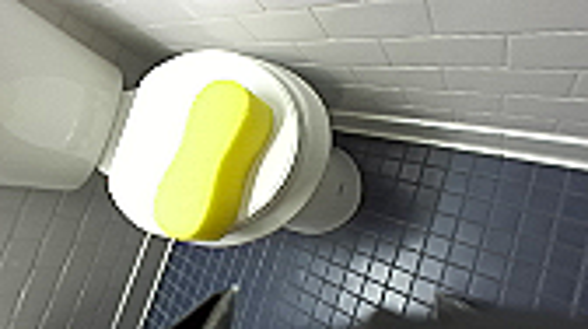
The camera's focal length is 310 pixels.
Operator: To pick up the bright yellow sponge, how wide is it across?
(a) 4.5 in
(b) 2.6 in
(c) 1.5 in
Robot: a
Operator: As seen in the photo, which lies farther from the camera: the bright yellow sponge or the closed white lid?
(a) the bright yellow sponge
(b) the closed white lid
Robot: b
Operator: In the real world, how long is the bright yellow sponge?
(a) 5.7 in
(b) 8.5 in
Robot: b
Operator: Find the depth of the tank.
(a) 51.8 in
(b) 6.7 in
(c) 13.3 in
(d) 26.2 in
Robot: d
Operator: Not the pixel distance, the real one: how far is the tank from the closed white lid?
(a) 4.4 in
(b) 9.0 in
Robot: b
